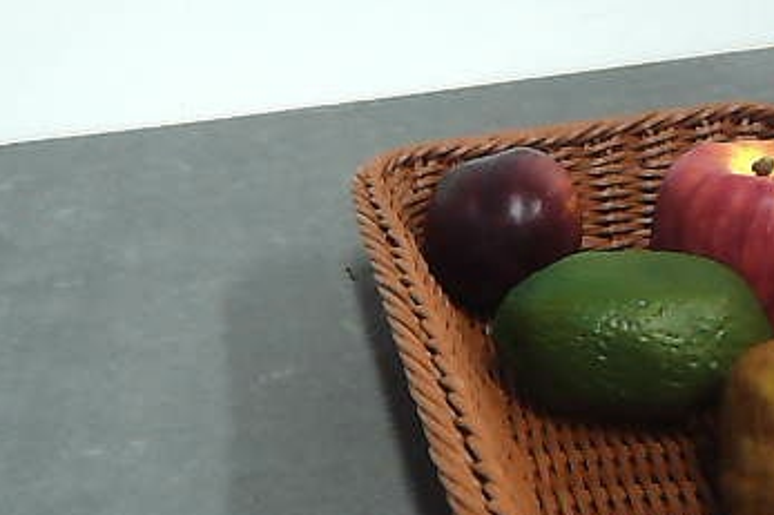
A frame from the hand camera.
Should the camera pan left to bring the red-and-yellow apple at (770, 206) to the centre of the shot?
no

Where should a robot be, right or left of the green fruit at (616, 333), to pull it away from the side edge of the picture it's nearest?
left

A hand sweeping in sideways from the left side of the frame would come level with which one first, the green fruit at (616, 333) or the red-and-yellow apple?
the green fruit

